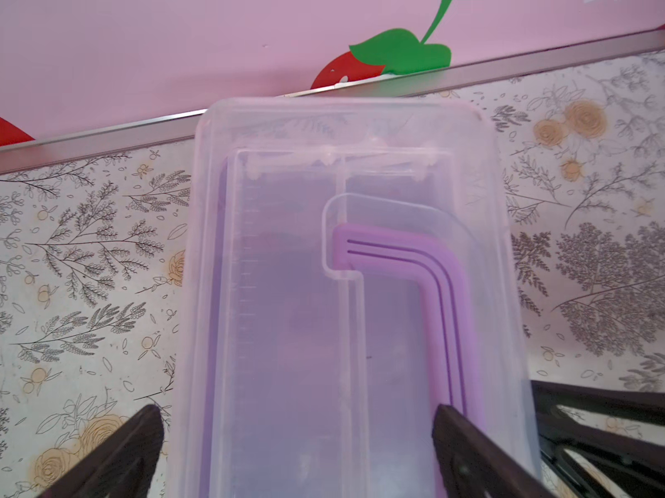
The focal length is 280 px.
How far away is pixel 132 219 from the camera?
233mm

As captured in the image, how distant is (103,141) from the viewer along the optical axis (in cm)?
25.0

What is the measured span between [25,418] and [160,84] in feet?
0.937

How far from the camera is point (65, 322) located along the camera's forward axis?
8.16 inches

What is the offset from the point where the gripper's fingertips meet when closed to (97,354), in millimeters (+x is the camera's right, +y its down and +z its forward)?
(-181, 26, 114)

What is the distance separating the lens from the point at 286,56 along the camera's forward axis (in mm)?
257

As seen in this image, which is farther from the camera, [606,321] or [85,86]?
[606,321]

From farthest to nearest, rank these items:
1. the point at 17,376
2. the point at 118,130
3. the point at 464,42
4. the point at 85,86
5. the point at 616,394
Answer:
the point at 464,42
the point at 118,130
the point at 85,86
the point at 17,376
the point at 616,394

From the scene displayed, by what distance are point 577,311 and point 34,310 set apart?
1.509 ft

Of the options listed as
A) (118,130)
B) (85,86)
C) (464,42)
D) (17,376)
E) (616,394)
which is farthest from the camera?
(464,42)

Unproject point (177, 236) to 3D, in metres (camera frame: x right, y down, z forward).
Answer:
(-0.139, -0.010, 0.234)

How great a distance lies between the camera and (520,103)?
0.303 meters

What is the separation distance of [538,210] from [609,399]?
169mm

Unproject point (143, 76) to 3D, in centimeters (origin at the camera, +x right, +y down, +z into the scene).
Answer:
(-16.6, -14.1, 23.2)

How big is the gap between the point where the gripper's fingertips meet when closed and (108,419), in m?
0.208

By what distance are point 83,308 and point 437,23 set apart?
1.282 ft

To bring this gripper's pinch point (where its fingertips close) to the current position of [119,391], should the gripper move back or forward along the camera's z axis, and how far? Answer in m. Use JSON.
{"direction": "forward", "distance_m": 0.110}

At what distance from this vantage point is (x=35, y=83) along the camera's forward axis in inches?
8.26

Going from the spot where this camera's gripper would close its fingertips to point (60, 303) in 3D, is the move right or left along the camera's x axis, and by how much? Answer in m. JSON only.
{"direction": "left", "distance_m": 0.220}

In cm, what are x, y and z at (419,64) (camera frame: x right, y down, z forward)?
(8.9, -17.9, 31.4)

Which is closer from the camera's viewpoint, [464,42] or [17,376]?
[17,376]

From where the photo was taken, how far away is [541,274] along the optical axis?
264mm

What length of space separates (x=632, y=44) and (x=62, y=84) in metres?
0.559

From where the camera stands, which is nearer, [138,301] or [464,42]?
[138,301]

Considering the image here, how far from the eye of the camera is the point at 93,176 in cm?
23.7

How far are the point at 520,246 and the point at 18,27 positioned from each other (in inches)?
16.43

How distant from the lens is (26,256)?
0.704 feet
